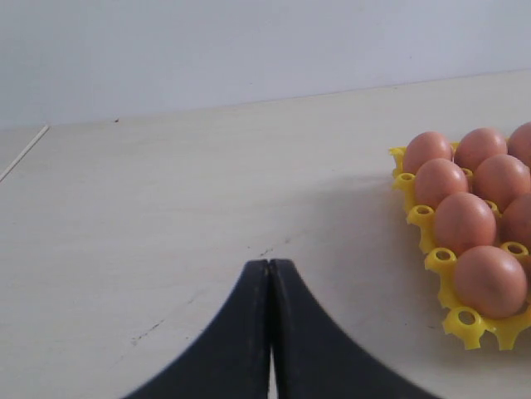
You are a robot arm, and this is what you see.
How far left or right of the fingertips is the brown egg seen at (489, 276) (cm)?
=> 13.5cm right
How much reach is still needed along the approach axis to get level with the brown egg seen at (489, 276) (cm)?
=> 11.3cm
